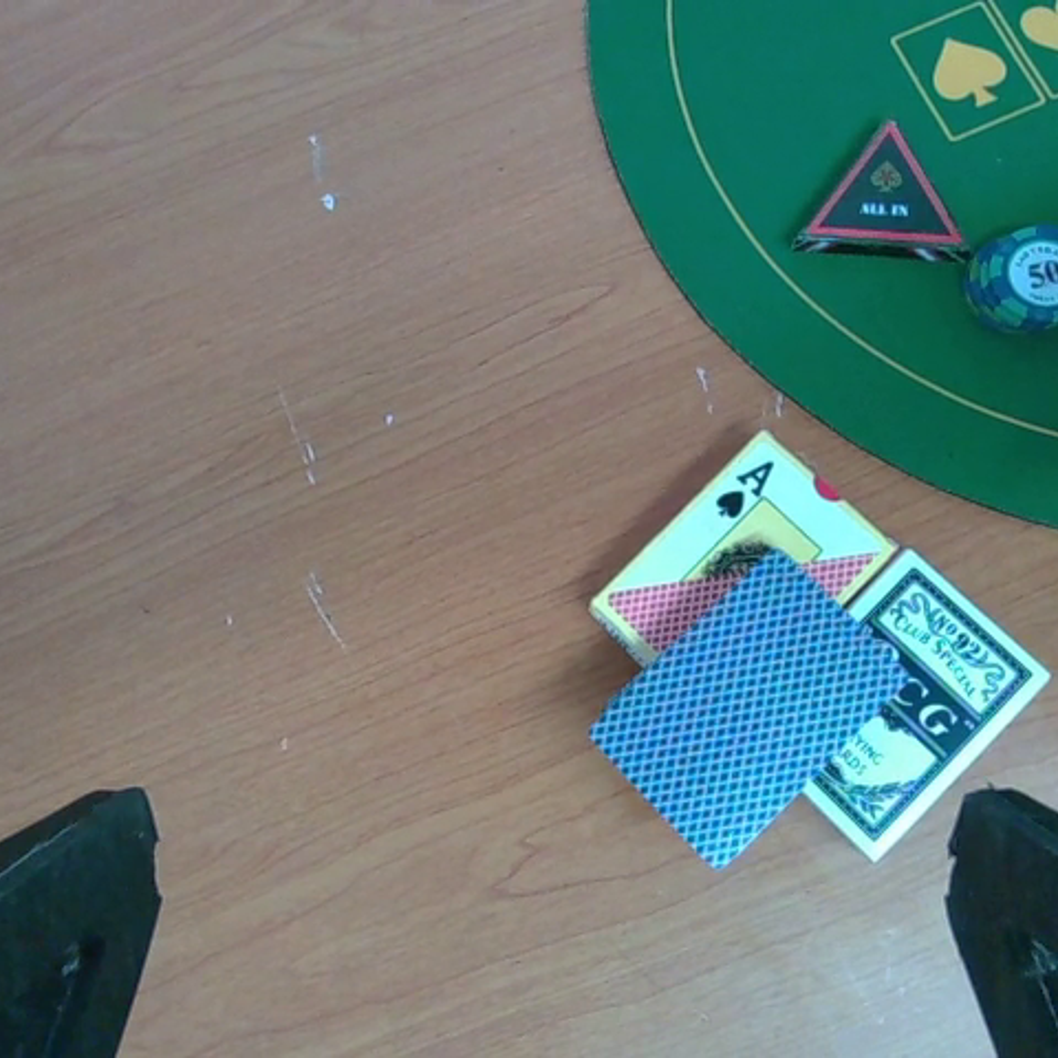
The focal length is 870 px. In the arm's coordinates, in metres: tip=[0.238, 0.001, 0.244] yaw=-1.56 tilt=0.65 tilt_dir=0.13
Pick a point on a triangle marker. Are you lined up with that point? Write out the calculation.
Triangle marker: pixel (887, 208)
Going straight down, the gripper lands at: (609, 760)
Offset right in the picture ~ 0.113 m
Offset up in the picture ~ 0.211 m
Picture right, in the arm's axes = (cos(yaw), sin(yaw)) = (cos(-1.56), sin(-1.56)) = (0.011, -1.000)
Picture up, in the arm's axes = (-sin(yaw), cos(yaw)) = (1.000, 0.011)
Move = offset right * picture right + offset up * picture up = 0.113 * (0.011, -1.000) + 0.211 * (1.000, 0.011) = (0.212, -0.111) m
Goal = tip + move = (0.238, 0.001) + (0.212, -0.111) = (0.450, -0.110) m
Distance to move = sqrt(0.212**2 + (-0.111)**2) = 0.239 m
Lined up (within 0.02 m)? 0.239 >= 0.02, so no
